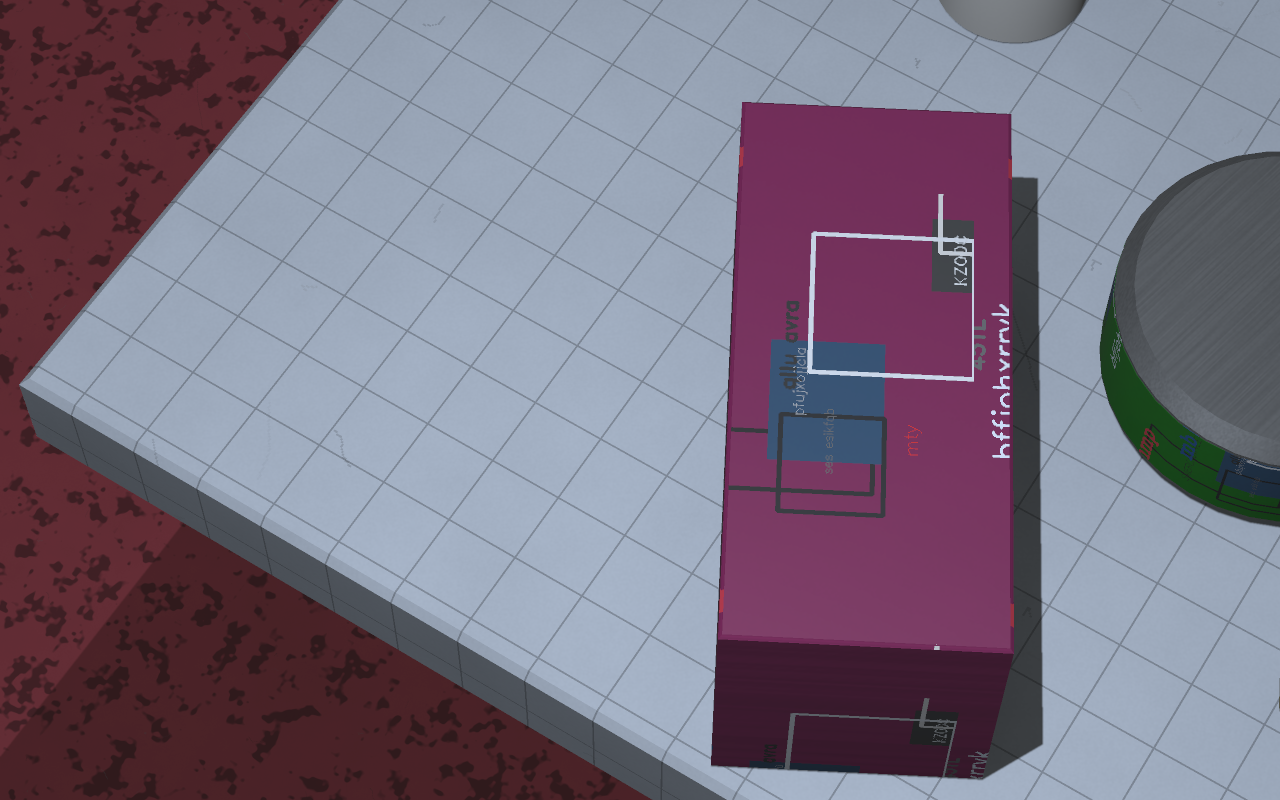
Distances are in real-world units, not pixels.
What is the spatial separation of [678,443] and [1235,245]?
137mm

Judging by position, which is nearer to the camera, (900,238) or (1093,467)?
(900,238)

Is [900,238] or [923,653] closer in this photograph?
[923,653]

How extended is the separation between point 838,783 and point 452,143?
19.3 cm

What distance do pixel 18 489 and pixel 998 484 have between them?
3.879ft

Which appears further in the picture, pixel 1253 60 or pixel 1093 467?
pixel 1253 60

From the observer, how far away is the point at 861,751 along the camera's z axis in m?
0.695

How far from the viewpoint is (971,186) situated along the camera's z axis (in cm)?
70.0

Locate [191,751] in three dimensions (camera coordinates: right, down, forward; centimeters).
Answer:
(-23.9, 18.7, 169.3)

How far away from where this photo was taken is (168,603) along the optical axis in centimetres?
173.5

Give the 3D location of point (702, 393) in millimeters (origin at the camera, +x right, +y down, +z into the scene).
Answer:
(15, -2, 753)

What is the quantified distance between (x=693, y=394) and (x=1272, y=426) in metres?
0.136

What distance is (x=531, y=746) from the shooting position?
5.559 ft

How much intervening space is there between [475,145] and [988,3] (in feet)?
0.434

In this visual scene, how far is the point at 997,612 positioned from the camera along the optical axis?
65.0cm

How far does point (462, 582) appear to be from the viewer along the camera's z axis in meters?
0.729

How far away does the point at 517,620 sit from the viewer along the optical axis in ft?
2.377

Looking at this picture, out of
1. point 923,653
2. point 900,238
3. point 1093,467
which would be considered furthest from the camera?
point 1093,467

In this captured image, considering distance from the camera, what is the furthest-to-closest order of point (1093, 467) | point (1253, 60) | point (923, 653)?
point (1253, 60) > point (1093, 467) > point (923, 653)

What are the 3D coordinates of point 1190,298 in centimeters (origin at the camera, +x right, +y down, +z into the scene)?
(12.6, -2.3, 72.5)

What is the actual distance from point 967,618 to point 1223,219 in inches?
5.52

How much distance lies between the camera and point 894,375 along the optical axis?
0.677 m

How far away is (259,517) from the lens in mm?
738
